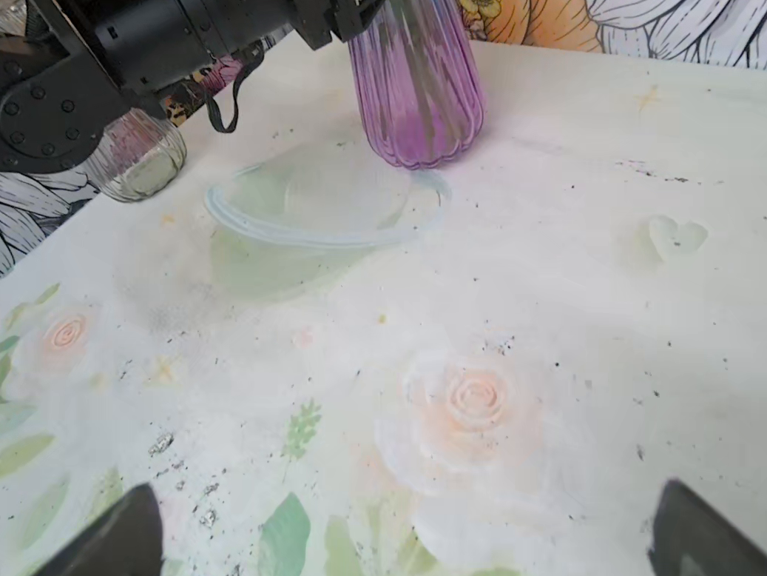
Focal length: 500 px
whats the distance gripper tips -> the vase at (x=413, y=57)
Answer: ~31.9 cm
